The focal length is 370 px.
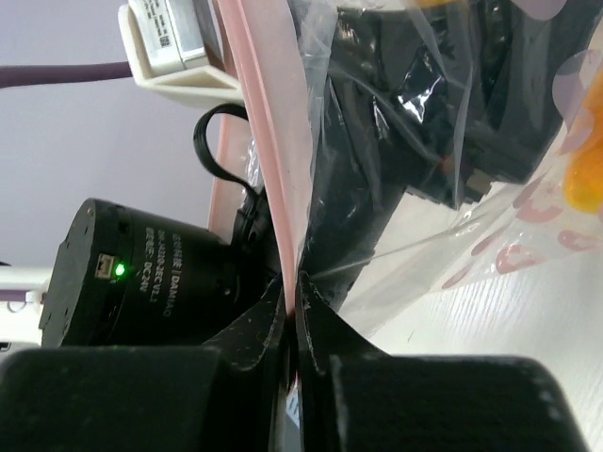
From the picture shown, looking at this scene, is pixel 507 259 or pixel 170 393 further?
pixel 507 259

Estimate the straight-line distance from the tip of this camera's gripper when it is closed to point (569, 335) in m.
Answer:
0.256

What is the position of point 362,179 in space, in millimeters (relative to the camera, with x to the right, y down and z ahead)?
(24, -19, 145)

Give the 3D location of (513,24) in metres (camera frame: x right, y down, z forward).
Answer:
(0.072, -0.069, 0.124)

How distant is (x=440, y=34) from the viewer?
0.124m

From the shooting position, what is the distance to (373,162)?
14.1 centimetres

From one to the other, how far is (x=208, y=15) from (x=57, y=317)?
0.126 m

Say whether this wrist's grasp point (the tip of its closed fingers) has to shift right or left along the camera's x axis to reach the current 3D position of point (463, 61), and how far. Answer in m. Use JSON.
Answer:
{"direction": "right", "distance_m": 0.059}

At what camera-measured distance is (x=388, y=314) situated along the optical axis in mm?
400

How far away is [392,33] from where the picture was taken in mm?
123

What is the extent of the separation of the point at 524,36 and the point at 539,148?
3.9 cm

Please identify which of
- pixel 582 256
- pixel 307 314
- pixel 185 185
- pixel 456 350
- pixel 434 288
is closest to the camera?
pixel 307 314

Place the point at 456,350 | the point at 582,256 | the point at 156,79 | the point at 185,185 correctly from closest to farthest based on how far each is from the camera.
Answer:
the point at 156,79 < the point at 582,256 < the point at 456,350 < the point at 185,185

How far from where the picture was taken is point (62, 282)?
0.126 metres

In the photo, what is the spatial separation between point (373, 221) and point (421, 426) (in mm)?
126

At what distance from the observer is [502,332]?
1.047 ft

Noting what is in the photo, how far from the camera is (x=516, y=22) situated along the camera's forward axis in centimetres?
12.4

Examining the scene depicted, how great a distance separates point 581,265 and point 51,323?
34.4cm

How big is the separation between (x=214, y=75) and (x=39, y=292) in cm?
19.0

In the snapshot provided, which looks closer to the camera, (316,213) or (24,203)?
(316,213)

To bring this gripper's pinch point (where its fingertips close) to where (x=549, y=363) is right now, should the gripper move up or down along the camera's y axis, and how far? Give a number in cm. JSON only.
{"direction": "down", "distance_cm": 8.6}

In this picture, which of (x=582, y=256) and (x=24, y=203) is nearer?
(x=582, y=256)

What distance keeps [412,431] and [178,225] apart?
0.419 feet

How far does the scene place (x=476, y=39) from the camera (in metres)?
0.125

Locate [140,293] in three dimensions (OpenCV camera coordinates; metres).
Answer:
(-0.052, 0.021, 0.118)

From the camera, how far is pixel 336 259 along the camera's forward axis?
0.517 ft

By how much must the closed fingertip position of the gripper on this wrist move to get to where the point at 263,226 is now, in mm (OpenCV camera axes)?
(-13, -21, 11)
